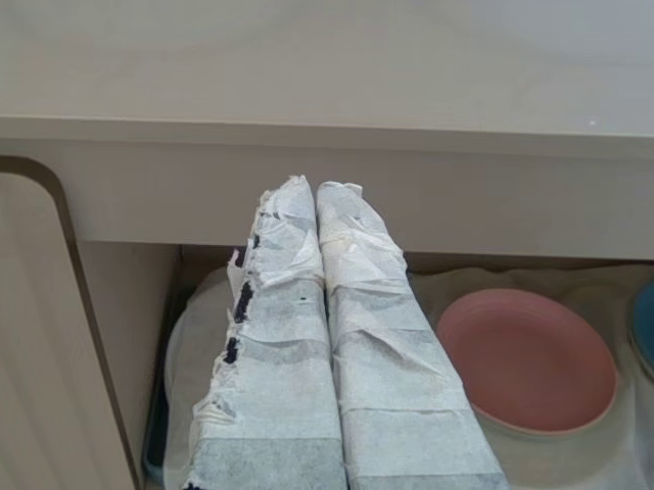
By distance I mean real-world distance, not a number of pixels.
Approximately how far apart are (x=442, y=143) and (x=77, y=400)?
35.8 centimetres

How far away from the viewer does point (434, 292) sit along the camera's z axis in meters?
0.843

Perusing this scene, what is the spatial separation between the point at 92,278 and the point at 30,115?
0.146 m

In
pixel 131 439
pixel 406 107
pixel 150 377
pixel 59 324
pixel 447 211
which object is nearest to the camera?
pixel 406 107

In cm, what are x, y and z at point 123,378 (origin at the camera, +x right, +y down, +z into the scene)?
(-17.9, 11.7, 56.9)

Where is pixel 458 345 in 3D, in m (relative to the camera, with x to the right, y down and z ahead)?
(0.145, 0.113, 0.765)

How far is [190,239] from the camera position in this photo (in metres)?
0.426

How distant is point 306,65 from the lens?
40.0 centimetres

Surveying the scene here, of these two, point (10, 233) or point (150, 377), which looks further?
point (150, 377)

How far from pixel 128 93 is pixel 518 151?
0.719 feet

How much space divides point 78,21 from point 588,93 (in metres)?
0.319

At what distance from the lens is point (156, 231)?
42.2 cm

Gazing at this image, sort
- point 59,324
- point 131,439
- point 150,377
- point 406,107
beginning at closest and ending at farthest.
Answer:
point 406,107, point 59,324, point 131,439, point 150,377

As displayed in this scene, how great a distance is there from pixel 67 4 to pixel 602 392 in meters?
0.639

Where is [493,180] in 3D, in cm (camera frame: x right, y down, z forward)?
(9.4, -3.7, 39.4)

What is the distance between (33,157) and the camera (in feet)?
1.226

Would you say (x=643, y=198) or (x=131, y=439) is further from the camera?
(x=131, y=439)

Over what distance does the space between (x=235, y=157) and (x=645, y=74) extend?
0.251 meters

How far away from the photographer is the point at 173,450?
0.662m

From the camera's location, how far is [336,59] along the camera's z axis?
40.8 centimetres

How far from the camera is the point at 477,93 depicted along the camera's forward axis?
0.390 m

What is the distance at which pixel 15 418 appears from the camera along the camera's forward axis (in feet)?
1.778

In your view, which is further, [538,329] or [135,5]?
[538,329]
